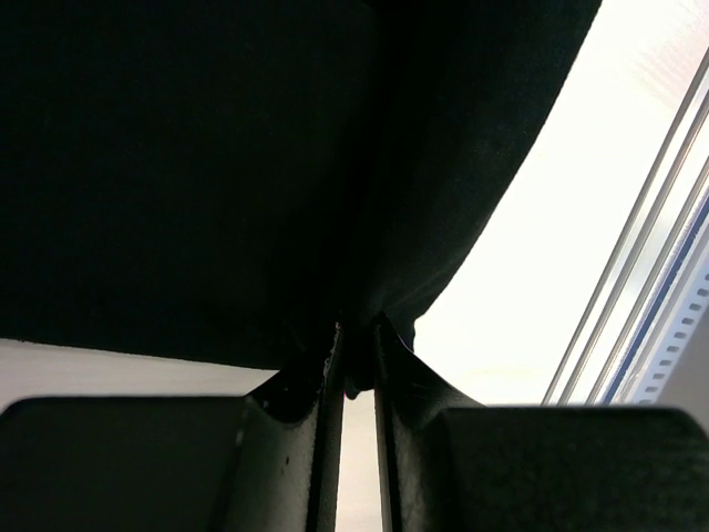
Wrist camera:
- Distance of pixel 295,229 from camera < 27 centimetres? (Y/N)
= Y.
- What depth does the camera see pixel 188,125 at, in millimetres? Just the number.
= 123
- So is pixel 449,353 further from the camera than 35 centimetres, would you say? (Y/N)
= N.
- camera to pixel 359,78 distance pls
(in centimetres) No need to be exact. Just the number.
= 14
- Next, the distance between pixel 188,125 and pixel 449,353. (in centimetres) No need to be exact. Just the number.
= 15
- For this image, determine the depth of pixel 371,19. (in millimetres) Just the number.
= 135
